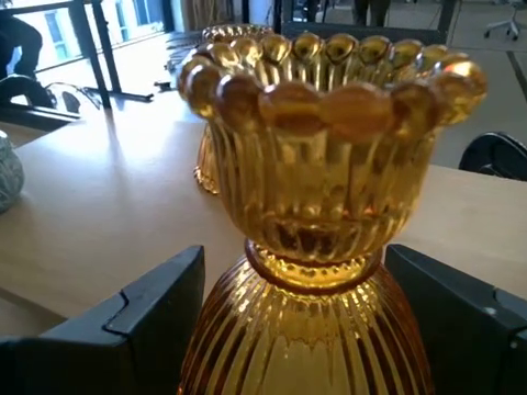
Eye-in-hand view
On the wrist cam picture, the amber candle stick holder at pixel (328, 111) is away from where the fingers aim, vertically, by 0.049 metres up.
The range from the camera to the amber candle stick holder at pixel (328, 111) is 0.053 metres.
